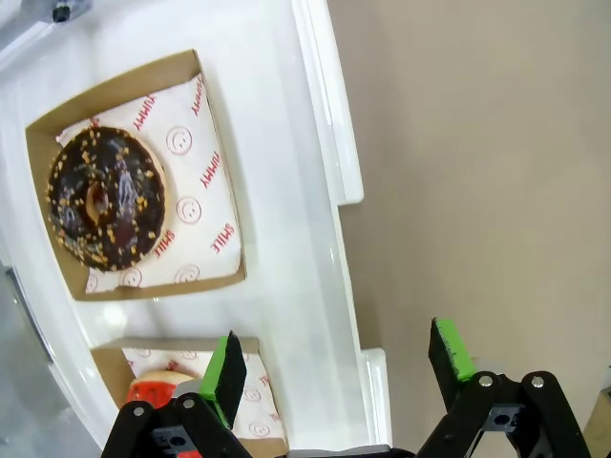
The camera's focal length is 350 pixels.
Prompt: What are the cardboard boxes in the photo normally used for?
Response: Holding or serving food

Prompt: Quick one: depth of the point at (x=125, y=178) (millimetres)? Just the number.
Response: 179

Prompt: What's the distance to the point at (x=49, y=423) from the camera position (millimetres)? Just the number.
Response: 226

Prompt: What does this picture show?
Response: A gripper with black and green fingers is over a white surface with two open cardboard boxes, one holding a dark donut with sprinkles and the other a red-topped item partly hidden by a finger.

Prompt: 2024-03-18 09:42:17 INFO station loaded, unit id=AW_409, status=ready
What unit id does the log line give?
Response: The unit id in the log line is AW_409.

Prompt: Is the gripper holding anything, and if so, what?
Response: The gripper's fingers are open and it doesn't appear to be holding anything.

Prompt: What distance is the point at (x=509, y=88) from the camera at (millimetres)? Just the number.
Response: 182

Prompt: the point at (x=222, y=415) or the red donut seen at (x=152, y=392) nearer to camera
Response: point at (x=222, y=415)

